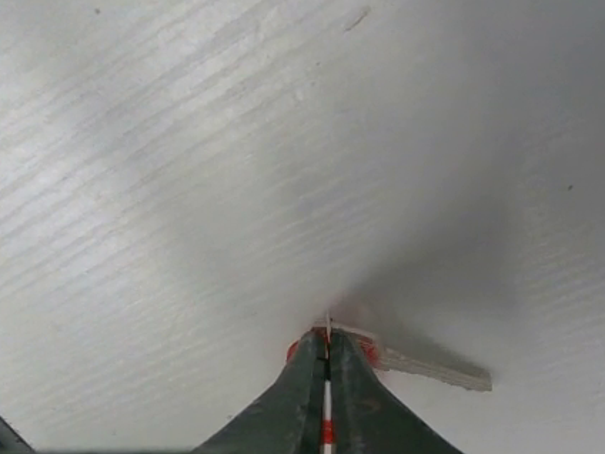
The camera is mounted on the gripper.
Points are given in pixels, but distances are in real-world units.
The distance separating pixel [435, 260] and pixel [571, 177] is roughly 0.037 metres.
The distance from the camera to pixel [90, 226] is 0.168 metres.
From the viewpoint, pixel [20, 297] is farther than pixel [471, 34] by approximately 0.055 metres.
The estimated depth of pixel [595, 260] from the camera is 0.143 metres.
Measured from the camera, the closer of pixel [137, 260] and pixel [571, 177] is pixel [571, 177].
The direct distance between pixel [471, 34] and pixel [90, 226] works out to 0.107 metres.
Along the camera's viewing axis, pixel [435, 260] is 0.152 metres out.
